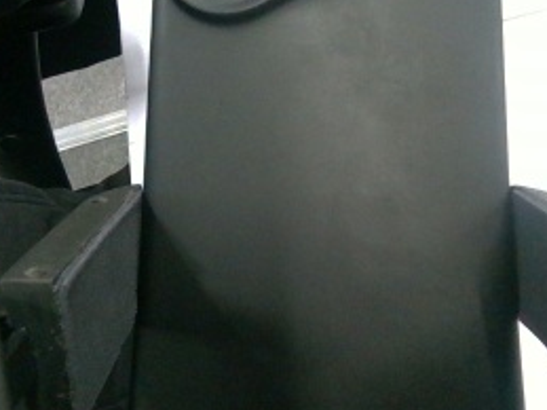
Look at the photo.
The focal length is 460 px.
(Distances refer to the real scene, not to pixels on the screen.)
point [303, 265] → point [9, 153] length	464 mm
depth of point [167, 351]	83 mm
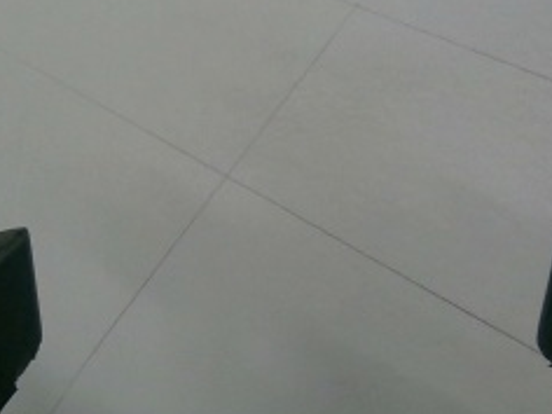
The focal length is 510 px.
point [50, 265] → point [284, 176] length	90 mm
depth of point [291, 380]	156 mm
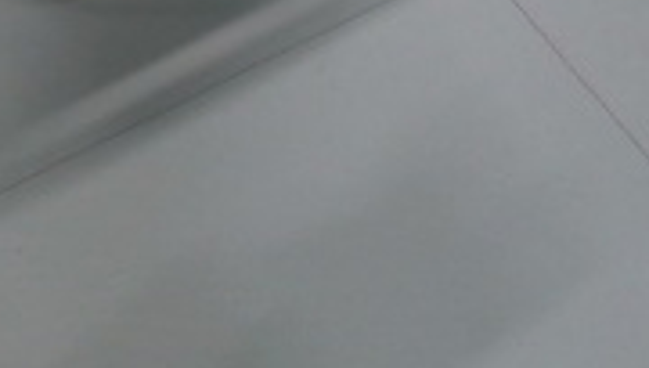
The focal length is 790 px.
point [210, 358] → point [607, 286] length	86 mm
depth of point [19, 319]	153 mm
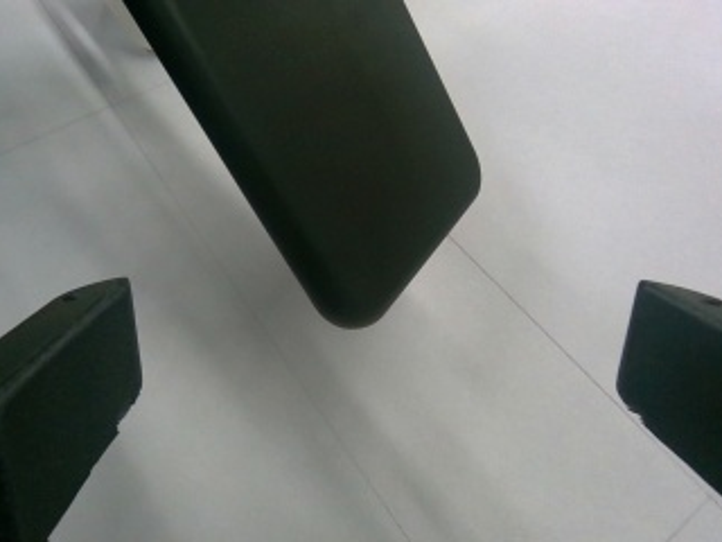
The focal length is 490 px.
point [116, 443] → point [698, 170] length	289 mm
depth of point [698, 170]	250 mm
